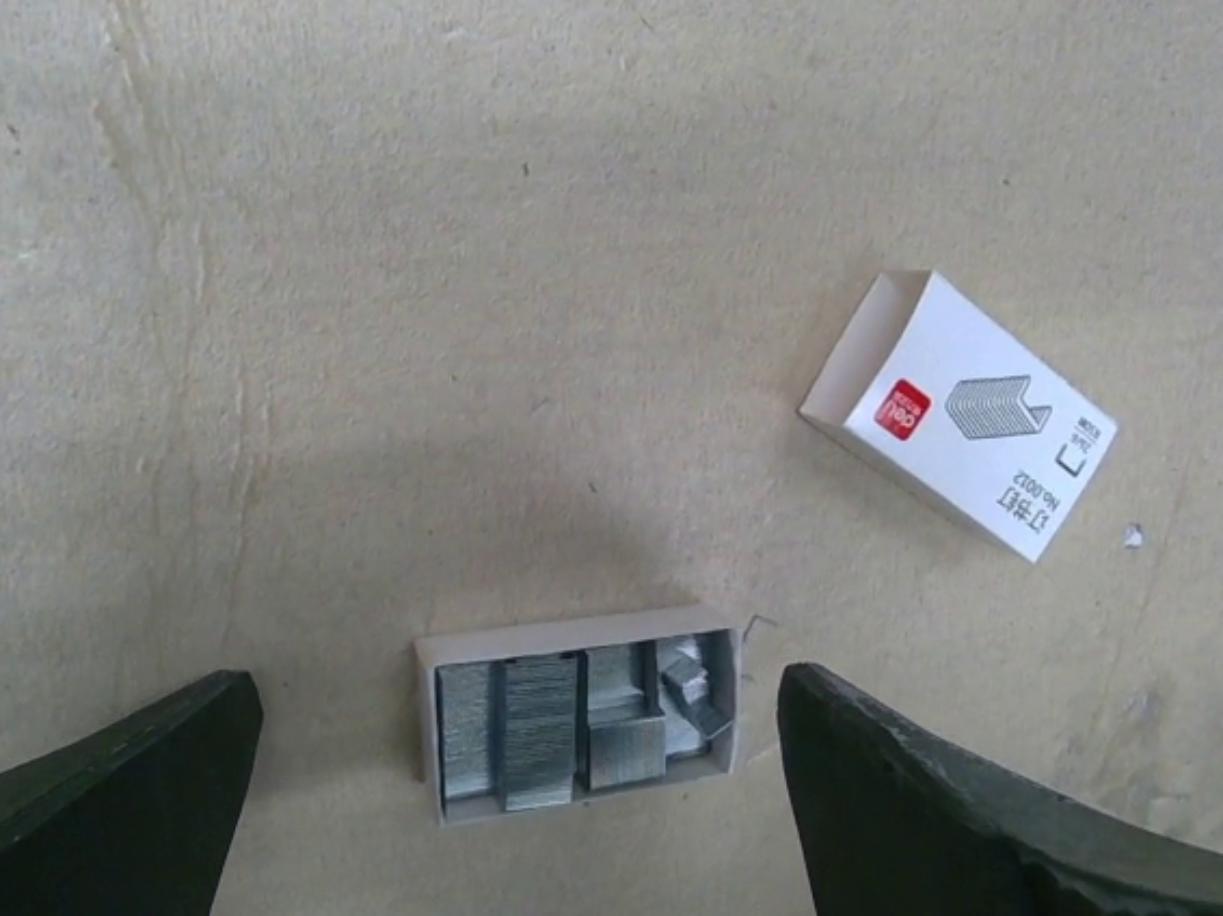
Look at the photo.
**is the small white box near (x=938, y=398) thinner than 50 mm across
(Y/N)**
Y.

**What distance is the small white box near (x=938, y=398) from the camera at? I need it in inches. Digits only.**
6.3

